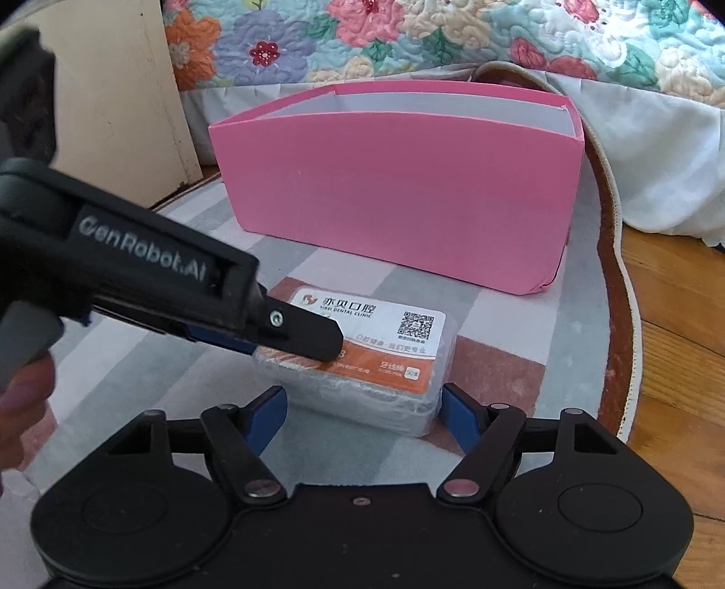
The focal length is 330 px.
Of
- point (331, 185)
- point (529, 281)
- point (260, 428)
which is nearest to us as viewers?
point (260, 428)

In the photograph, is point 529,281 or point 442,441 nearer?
point 442,441

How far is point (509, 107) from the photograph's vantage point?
27.8 centimetres

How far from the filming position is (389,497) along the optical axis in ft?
0.181

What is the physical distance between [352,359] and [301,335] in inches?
1.07

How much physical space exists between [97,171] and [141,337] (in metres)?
0.309

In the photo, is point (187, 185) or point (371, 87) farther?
point (187, 185)

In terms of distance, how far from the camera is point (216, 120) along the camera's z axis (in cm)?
46.7

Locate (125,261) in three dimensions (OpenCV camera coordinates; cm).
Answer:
(-4.7, -1.1, 5.5)

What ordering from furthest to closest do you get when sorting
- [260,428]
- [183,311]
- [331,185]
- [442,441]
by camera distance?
[331,185] > [442,441] > [260,428] > [183,311]

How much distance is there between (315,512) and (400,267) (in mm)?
207

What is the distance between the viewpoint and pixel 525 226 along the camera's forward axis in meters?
0.172

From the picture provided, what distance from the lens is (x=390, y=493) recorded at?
56 millimetres

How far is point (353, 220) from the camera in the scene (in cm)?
23.6

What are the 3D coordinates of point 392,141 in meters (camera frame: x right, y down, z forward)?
(0.019, -0.101, 0.178)

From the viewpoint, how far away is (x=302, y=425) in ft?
0.530

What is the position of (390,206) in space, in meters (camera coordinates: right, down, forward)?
(0.020, -0.070, 0.213)

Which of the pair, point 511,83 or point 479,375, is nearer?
point 479,375

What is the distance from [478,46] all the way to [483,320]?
1.117 feet

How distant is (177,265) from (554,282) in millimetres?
235

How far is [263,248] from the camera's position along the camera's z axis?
288mm

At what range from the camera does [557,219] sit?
0.157 m

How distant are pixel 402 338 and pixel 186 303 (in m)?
0.089
